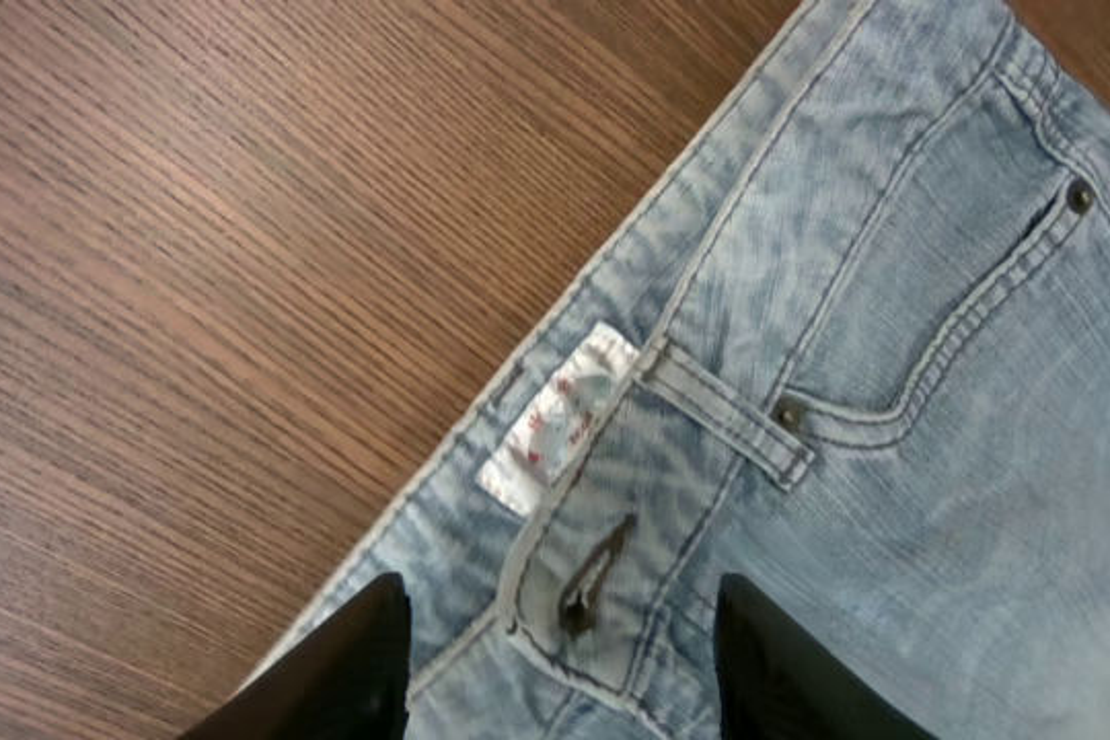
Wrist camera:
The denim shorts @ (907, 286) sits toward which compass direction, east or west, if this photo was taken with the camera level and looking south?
west
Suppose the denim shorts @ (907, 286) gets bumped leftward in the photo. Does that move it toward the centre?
yes
